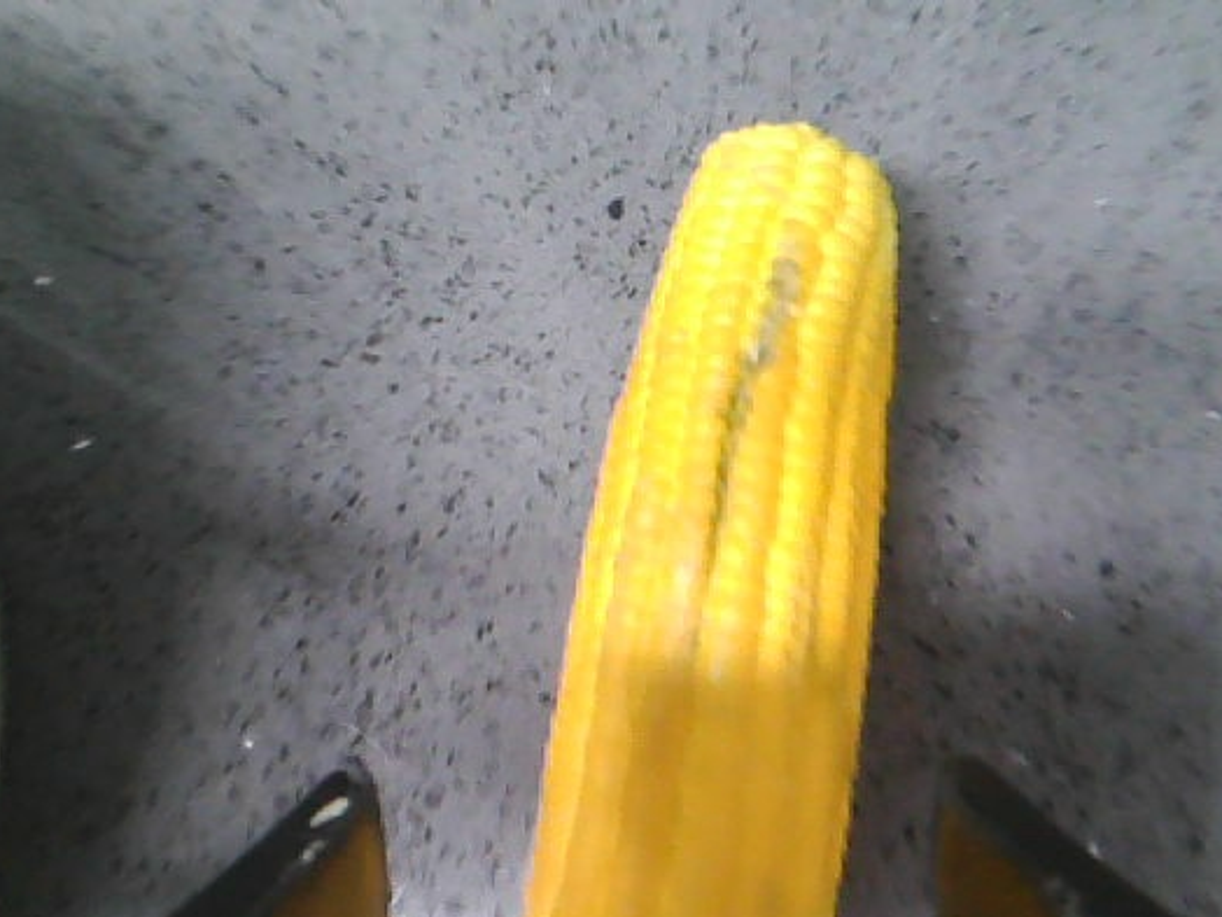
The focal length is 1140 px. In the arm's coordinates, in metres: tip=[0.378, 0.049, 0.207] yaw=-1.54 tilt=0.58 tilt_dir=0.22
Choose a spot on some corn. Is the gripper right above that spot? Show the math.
Corn: at (717, 659)
Where the gripper would land: (701, 825)
Offset right in the picture ≈ 0.004 m
Offset up in the picture ≈ 0.023 m
Picture right, in the arm's axes = (cos(yaw), sin(yaw)) = (cos(-1.54), sin(-1.54)) = (0.031, -1.000)
Picture up, in the arm's axes = (-sin(yaw), cos(yaw)) = (1.000, 0.031)
Move = offset right · picture right + offset up · picture up = 0.004 · (0.031, -1.000) + 0.023 · (1.000, 0.031) = (0.023, -0.003) m
New position = tip + move = (0.378, 0.049) + (0.023, -0.003) = (0.401, 0.046) m
Distance to move = √(0.023² + (-0.003)²) = 0.023 m
Lined up (within 0.02 m)? 0.023 ≥ 0.02, so no
